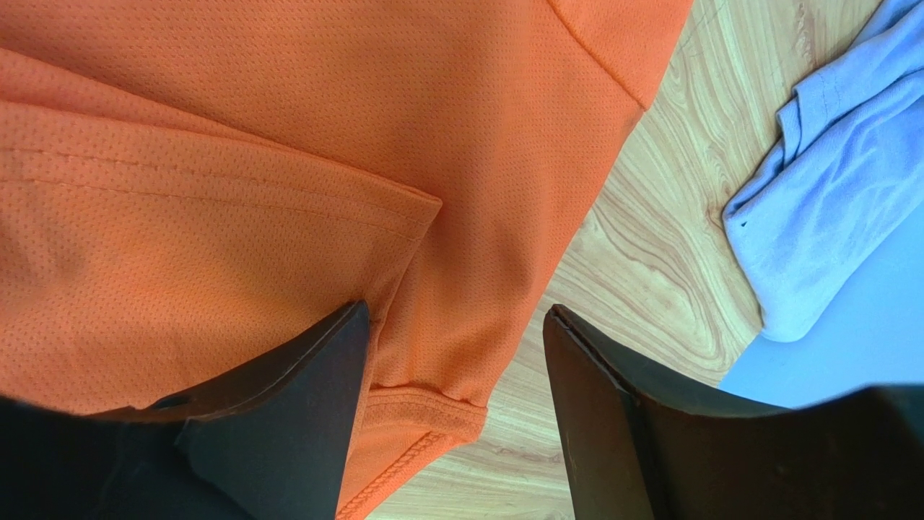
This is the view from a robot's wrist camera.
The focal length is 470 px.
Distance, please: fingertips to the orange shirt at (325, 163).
around 2.4 inches

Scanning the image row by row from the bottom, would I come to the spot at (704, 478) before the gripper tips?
yes

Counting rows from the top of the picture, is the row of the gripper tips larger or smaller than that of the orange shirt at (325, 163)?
larger

